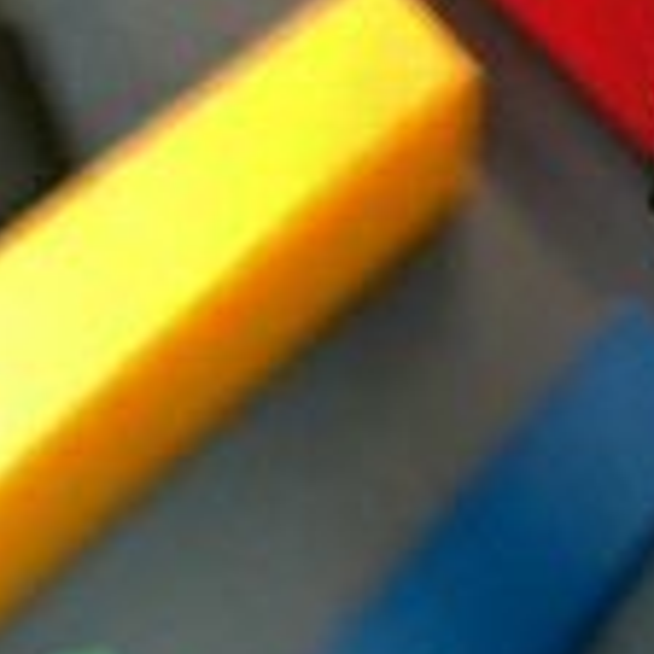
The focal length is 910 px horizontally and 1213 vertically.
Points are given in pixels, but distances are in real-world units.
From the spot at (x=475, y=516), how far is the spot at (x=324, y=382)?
roughly 6.0 cm
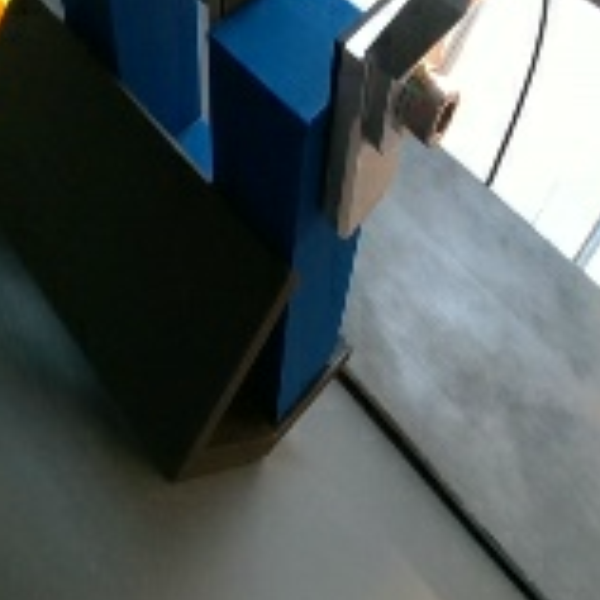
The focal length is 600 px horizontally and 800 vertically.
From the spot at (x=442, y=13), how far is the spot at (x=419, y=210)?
roughly 35.4 cm
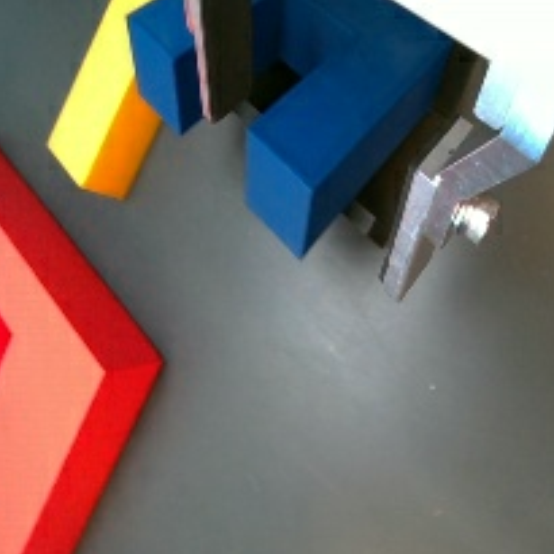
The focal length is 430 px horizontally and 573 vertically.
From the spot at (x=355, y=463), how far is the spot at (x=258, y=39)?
roughly 16.6 cm
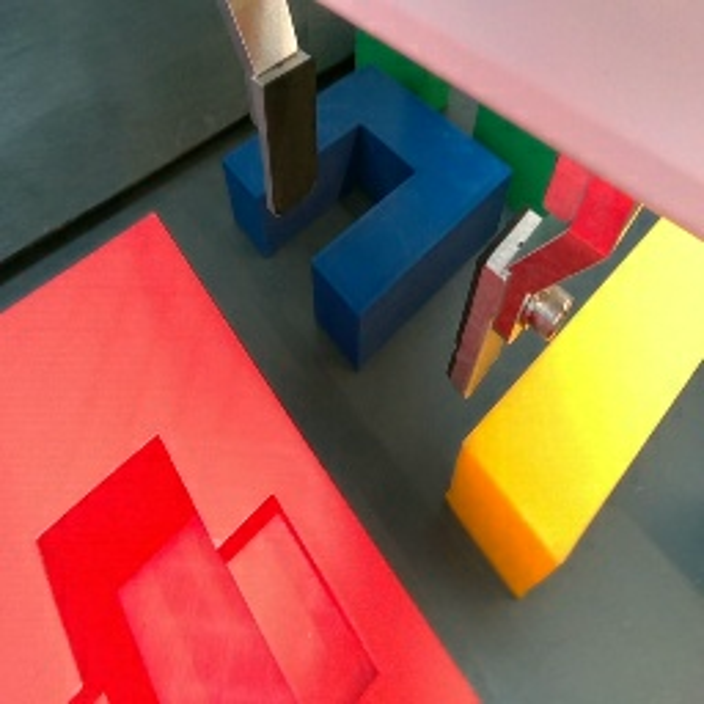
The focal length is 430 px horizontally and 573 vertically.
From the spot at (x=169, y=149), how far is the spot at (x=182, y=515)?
roughly 16.5 cm
